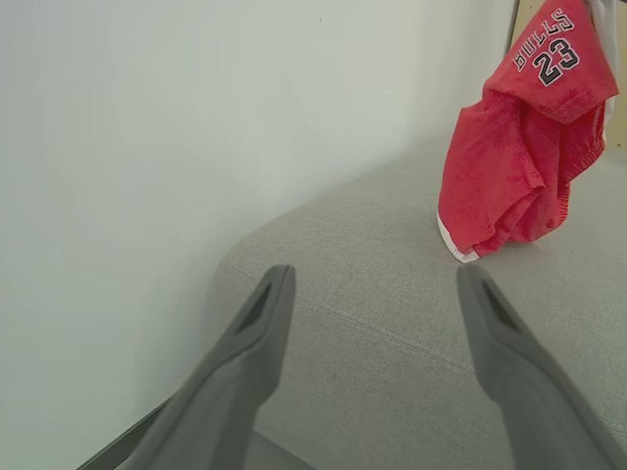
Of the two, the point at x=379, y=252 and the point at x=566, y=341, the farther is the point at x=379, y=252.
The camera sees the red jersey at x=528, y=147 at a depth of 365mm.
The camera's distance to the point at x=283, y=237 comes out to 524mm.
The camera sees the point at x=469, y=207 at a depth of 419mm.
In camera coordinates, the point at x=585, y=379 has a depth of 314mm.
